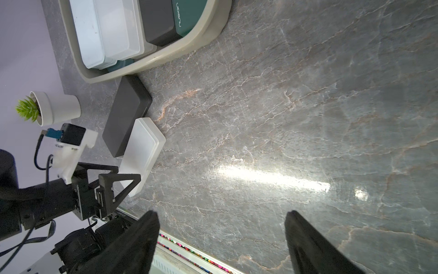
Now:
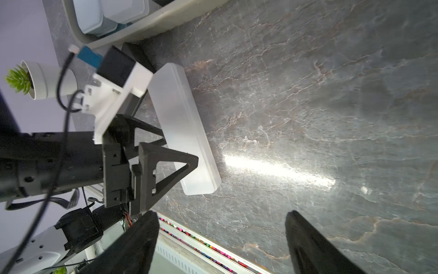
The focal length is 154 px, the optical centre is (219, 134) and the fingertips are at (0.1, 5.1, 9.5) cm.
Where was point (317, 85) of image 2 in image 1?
[288, 111]
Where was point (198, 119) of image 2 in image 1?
[191, 140]
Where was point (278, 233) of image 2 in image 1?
[268, 245]
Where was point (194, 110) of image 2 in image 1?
[186, 133]
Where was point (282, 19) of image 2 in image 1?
[255, 57]
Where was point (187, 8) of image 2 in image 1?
[174, 54]
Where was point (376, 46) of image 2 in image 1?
[331, 80]
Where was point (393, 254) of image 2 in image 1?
[368, 260]
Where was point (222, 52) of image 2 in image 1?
[208, 82]
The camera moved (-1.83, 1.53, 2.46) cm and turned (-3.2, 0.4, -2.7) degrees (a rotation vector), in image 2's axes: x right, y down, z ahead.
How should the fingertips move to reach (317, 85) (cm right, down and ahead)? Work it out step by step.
Same point in image 1: (288, 111)
Lens distortion: small
Without the rotation = (288, 111) rotated by (3.2, -0.4, 2.7) degrees = (289, 106)
Shift in x = 289 - 317 = -28 px
Pixels from centre = 289 - 219 = 70 px
Depth = (focal length × move right - pixels from centre × move ahead) / shift = (154 × (-1.83) - 70 × 2.46) / (-28) = (-281.82 - 172.2) / (-28) = -454.02 / (-28) = 16.2 cm
Right of the camera ≈ 10.3 cm
Down from the camera ≈ -4.8 cm
Offset = (right, down, depth) - fingertips = (10.3, -4.8, 16.2) - (0.1, 5.1, 9.5) = (10.2, -9.9, 6.7) cm
Between the fingers? no
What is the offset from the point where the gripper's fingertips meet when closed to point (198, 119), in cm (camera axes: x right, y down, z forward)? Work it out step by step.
Same point in image 1: (191, 140)
Lens distortion: small, but non-square pixels can throw off triangulation
Depth by eye ≈ 23.8 cm
Right of the camera ≈ -3.2 cm
Down from the camera ≈ -2.1 cm
Offset = (right, down, depth) - fingertips = (-3.2, -2.1, 23.8) - (0.1, 5.1, 9.5) = (-3.3, -7.2, 14.3) cm
Between the fingers? no
